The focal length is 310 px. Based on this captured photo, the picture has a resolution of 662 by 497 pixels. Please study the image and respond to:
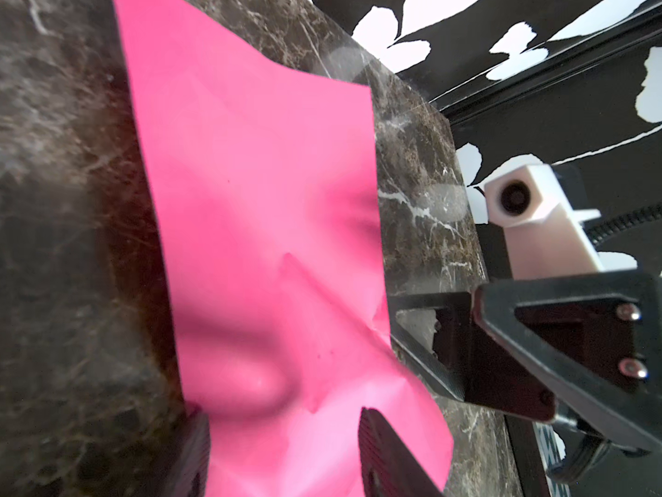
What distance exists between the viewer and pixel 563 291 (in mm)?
142

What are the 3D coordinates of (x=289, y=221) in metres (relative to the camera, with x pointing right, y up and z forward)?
(-0.020, 0.012, 0.144)

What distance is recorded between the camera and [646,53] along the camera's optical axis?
1.686 ft

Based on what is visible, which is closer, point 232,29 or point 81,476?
point 81,476

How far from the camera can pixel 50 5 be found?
3.08 inches

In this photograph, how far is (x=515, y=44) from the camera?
1.504ft

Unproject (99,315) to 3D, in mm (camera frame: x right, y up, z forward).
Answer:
(-63, -17, 75)

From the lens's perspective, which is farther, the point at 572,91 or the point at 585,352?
the point at 572,91

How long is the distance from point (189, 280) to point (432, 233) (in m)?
0.29

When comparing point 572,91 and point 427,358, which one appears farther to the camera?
point 572,91

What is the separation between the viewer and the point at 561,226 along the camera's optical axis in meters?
0.19

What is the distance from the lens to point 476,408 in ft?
1.11

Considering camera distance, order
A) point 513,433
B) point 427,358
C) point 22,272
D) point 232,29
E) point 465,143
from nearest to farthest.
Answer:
point 22,272 → point 232,29 → point 427,358 → point 513,433 → point 465,143

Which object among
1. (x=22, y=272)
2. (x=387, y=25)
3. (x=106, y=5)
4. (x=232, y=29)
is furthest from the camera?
(x=387, y=25)

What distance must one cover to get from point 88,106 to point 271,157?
7.5 cm

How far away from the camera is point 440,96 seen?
550mm

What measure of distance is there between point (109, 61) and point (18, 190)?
0.05 m

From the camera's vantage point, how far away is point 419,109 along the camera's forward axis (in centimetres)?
41.2

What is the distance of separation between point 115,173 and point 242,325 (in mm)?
67

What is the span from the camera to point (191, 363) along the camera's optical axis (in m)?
0.10

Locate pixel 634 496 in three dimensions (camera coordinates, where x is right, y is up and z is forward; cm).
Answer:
(45.4, -35.5, 56.4)

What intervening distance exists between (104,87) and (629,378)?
8.16 inches

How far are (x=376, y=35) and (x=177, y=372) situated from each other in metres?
0.37
